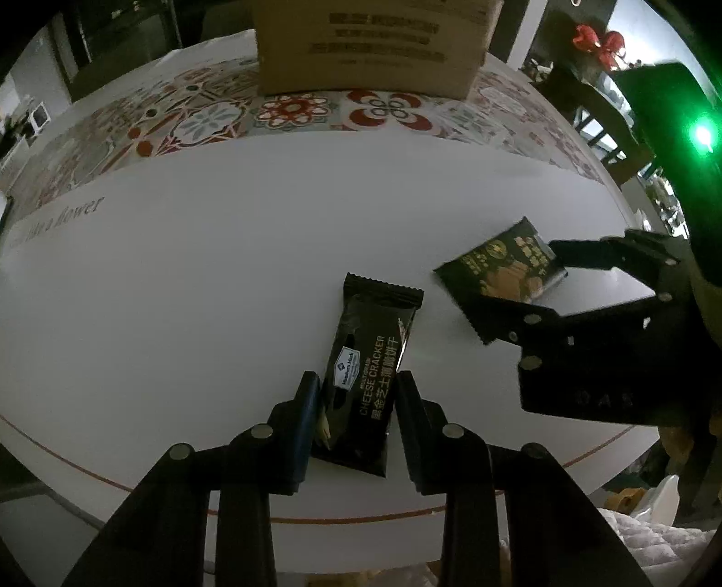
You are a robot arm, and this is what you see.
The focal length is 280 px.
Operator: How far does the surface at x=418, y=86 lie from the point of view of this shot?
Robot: Roughly 0.239 m.
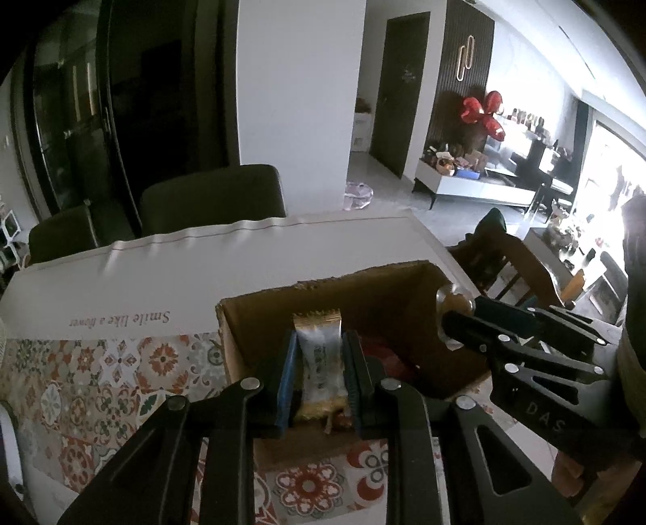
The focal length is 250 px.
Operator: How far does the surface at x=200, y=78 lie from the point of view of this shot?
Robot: Roughly 0.845 m.
